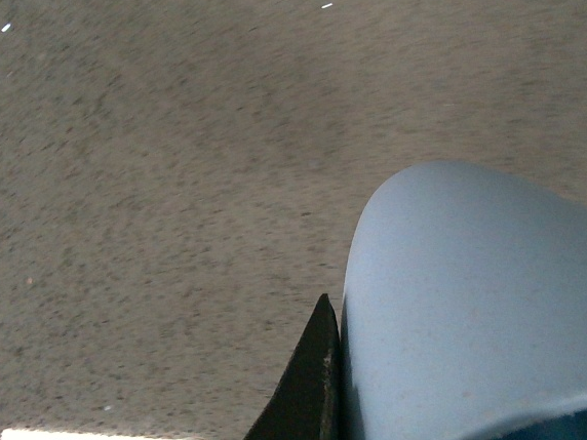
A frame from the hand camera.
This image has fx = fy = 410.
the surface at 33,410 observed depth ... 9.9 inches.
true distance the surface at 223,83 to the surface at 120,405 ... 8.3 inches.
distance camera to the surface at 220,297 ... 10.0 inches.
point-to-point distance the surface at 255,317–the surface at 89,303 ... 4.1 inches.
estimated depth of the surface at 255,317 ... 9.9 inches.
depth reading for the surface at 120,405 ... 9.8 inches.
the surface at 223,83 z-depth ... 10.4 inches.
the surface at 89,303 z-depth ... 10.0 inches.
